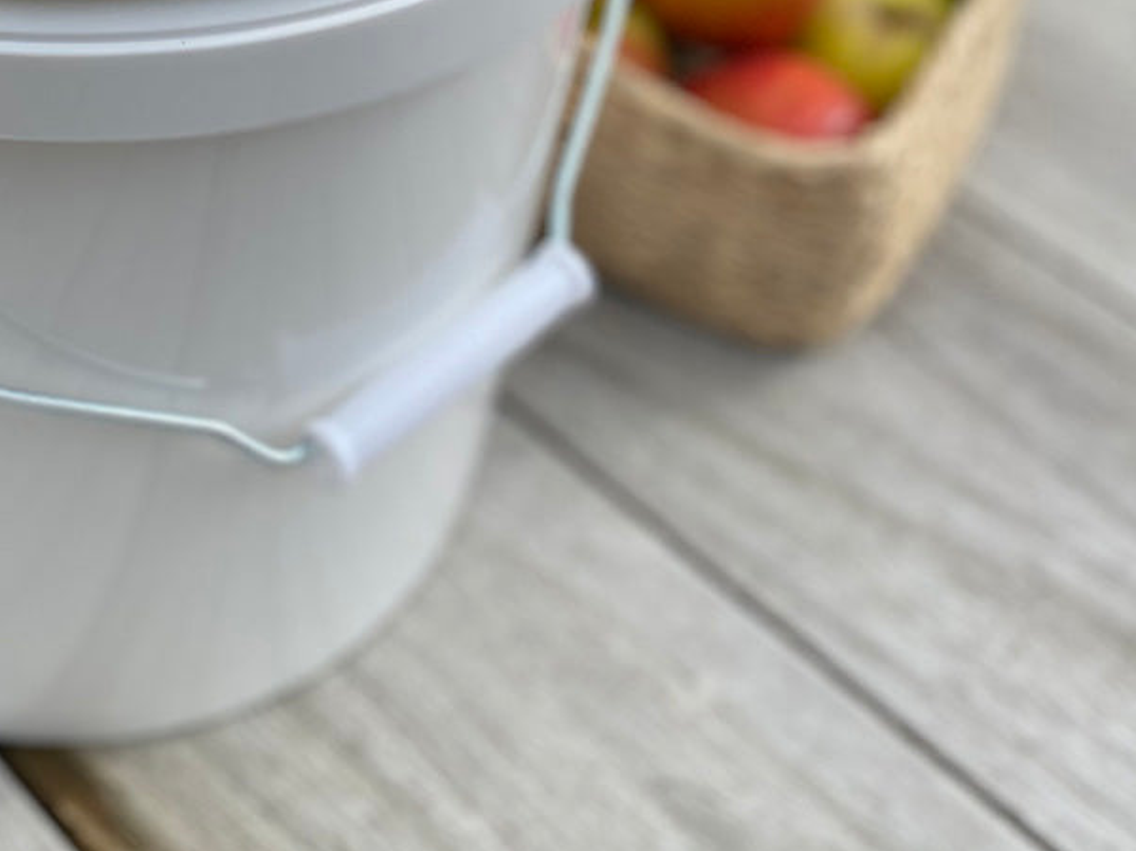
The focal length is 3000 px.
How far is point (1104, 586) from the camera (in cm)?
78.4
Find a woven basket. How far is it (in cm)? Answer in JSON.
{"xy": [814, 199], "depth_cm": 79.5}
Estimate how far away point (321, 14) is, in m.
0.605
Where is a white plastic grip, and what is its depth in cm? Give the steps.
Position in the image: (458, 355)
Edge pixels: (325, 453), (585, 258)
Size in pixels = sqrt((585 - 325)^2 + (453 - 258)^2) = 325 px
Real size: about 7.6 cm
Depth = focal length * real size / size in pixels = 3000 * 7.6 / 325 = 70.2 cm
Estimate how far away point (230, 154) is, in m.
0.629
